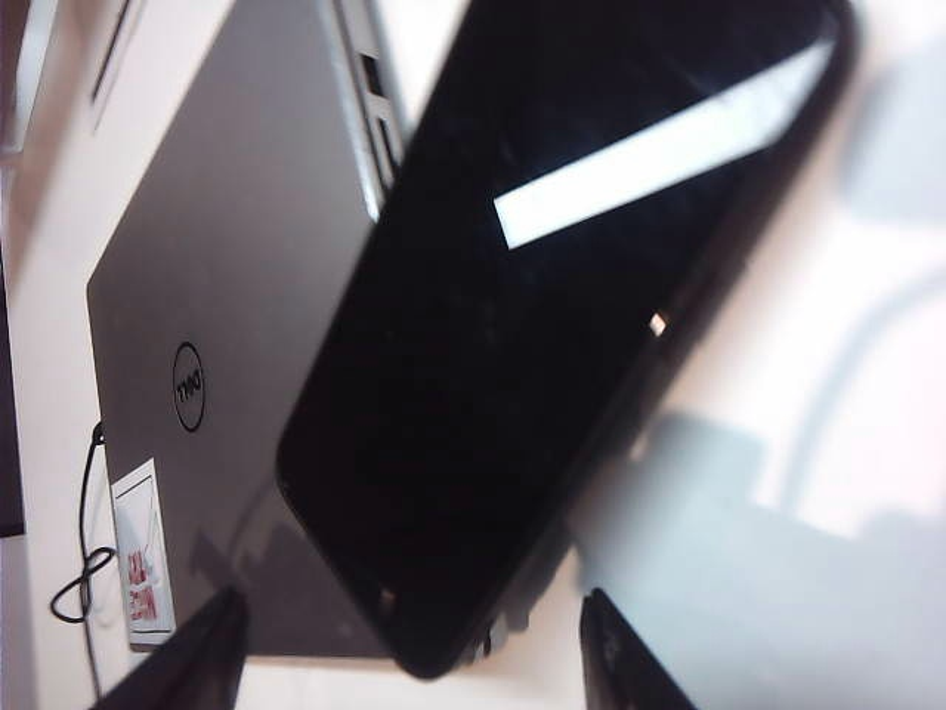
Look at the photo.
In the wrist camera image, what side-to-side and up-down translation aligns the tool tip with the black phone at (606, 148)? Use a full sentence.
Answer:
Getting the TCP in line with the black phone takes 31mm right and 49mm up.
Looking at the gripper, is the silver laptop off to its left or its right? Tell me briefly.
Answer:
Measured against the claw, the silver laptop lies left.
Approach-axis distance from fingertips to the black phone, please. Use a full sentence.
Answer:
The approach-axis offset between the TCP and the black phone is 64mm.
